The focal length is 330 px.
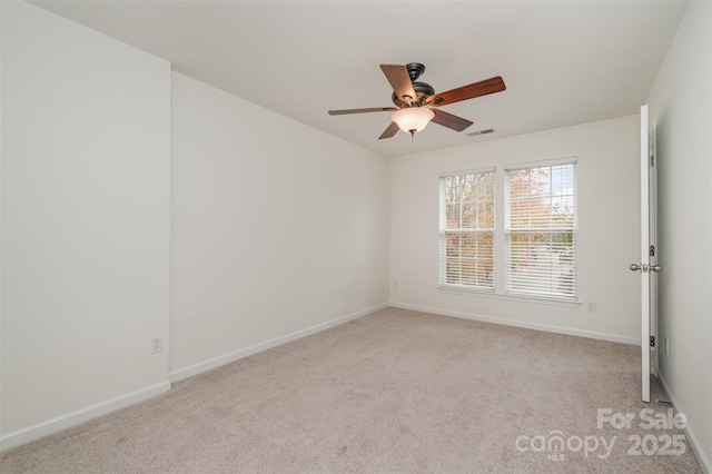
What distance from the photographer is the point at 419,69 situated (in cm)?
259

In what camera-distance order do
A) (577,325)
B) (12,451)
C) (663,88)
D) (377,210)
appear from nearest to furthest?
1. (12,451)
2. (663,88)
3. (577,325)
4. (377,210)

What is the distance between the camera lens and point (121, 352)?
2.38m

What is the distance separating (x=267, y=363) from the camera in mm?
3162

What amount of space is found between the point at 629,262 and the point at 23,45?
557cm

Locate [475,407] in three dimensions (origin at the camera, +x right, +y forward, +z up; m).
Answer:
(0.84, 2.34, -1.21)

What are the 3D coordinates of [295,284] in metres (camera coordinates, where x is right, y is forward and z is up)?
(-0.72, 3.92, -0.56)

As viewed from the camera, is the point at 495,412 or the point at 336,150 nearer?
the point at 495,412

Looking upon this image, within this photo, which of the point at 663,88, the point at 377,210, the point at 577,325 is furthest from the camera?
the point at 377,210

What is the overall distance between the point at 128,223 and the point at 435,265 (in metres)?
4.05

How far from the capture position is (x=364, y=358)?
10.8ft

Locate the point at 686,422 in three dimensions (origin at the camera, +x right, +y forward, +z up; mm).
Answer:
(1984, 1983, -1111)

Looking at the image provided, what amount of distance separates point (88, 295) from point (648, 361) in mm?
3860

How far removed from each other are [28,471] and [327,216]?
3348 millimetres

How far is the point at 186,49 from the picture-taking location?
8.07ft

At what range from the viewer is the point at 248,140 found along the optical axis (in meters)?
3.38

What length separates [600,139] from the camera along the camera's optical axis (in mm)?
3910

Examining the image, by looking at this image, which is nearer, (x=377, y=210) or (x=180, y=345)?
(x=180, y=345)

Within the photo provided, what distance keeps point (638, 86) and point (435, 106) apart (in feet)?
6.78

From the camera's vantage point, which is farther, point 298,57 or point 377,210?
point 377,210

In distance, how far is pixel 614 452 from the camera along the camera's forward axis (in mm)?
1856

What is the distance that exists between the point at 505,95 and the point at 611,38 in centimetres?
94

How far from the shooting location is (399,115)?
243cm
